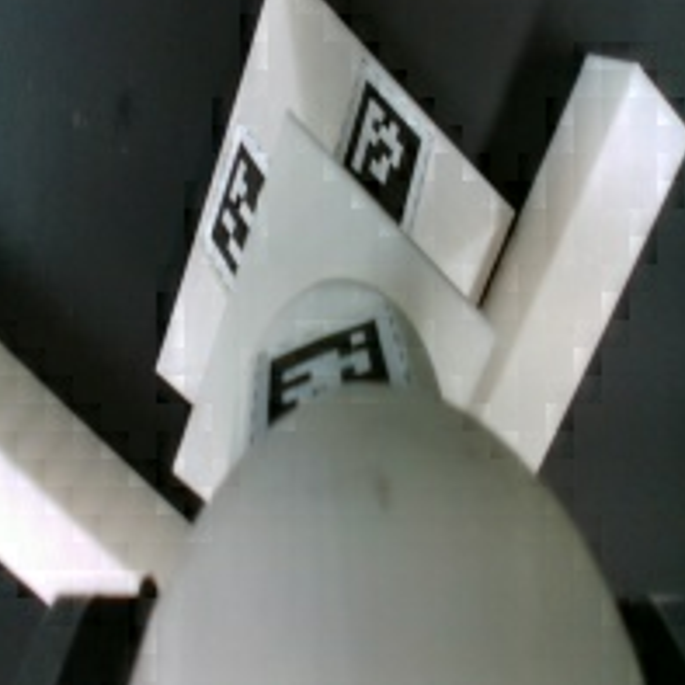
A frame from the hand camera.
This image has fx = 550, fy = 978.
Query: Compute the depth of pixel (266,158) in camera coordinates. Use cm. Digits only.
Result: 16.2
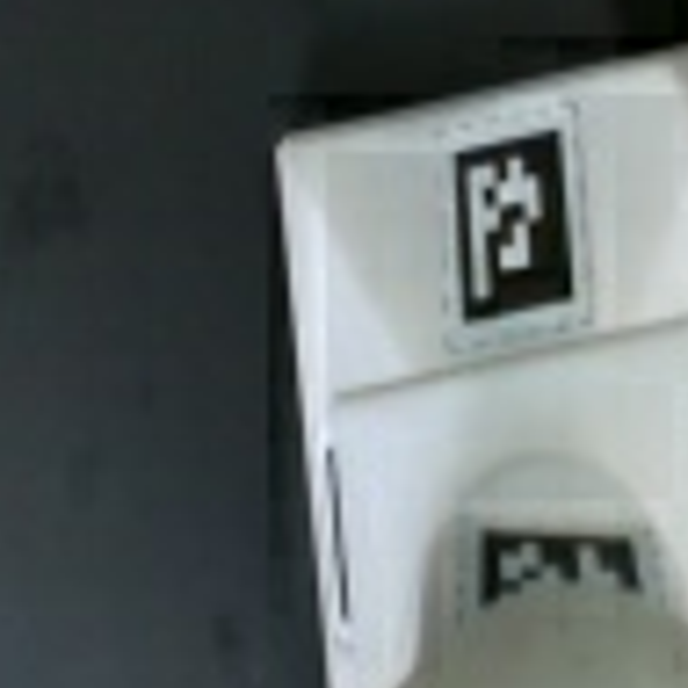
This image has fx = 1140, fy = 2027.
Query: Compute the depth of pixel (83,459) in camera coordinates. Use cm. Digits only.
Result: 23.7
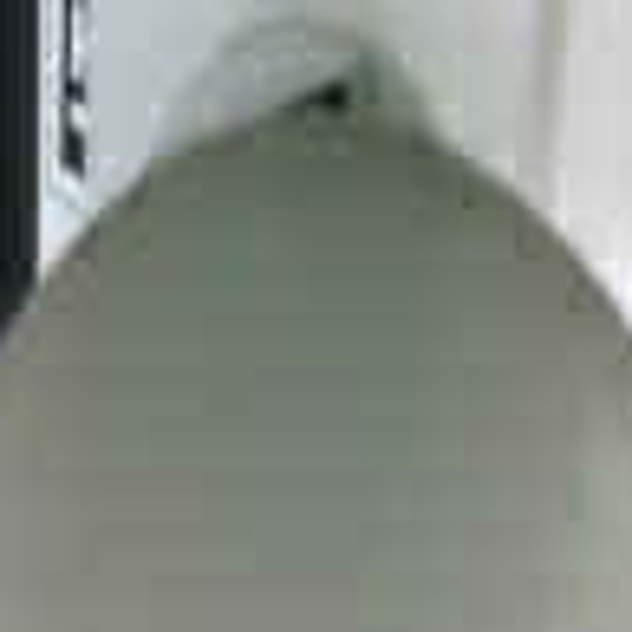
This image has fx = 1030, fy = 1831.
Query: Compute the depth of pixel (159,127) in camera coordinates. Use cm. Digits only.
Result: 12.7
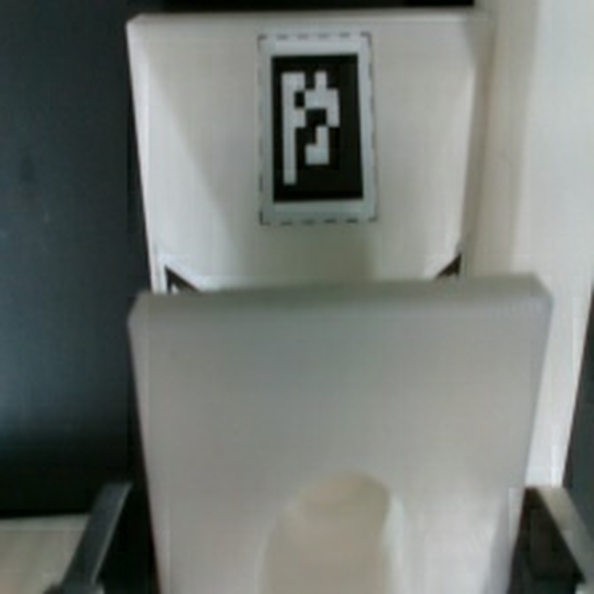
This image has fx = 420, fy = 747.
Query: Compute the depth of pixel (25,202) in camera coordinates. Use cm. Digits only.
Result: 11.5
